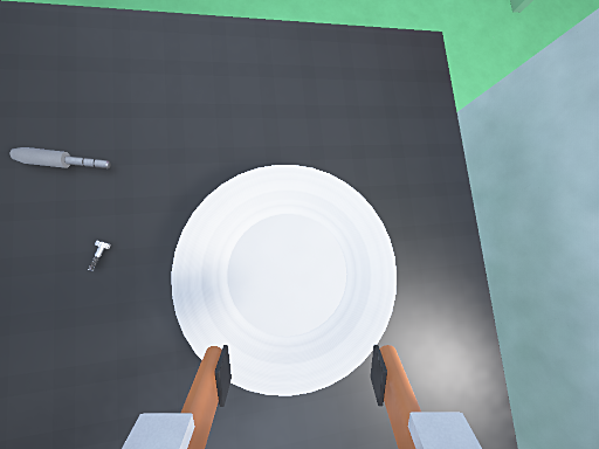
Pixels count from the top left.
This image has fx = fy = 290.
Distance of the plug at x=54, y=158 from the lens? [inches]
Roughly 8.3 inches
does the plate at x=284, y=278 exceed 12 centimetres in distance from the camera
Yes
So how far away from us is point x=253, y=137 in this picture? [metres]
Roughly 0.255 metres
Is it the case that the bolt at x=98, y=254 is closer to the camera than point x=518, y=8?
Yes
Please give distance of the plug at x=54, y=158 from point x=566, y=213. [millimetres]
Roughly 542 millimetres
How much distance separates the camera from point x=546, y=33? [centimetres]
Roughly 159.0 centimetres
